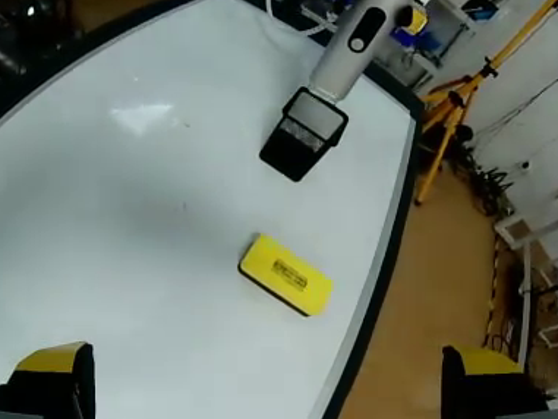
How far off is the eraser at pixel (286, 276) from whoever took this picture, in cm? The eraser at pixel (286, 276) sits about 34.5cm away.
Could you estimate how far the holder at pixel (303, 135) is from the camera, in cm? 37.0cm or so.
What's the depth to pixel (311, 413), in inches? Looks like 12.0in.
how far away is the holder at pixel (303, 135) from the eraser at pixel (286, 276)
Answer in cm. That's roughly 16.9cm.
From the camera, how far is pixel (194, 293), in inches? I'd say 12.7in.
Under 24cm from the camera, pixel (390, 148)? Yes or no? No.
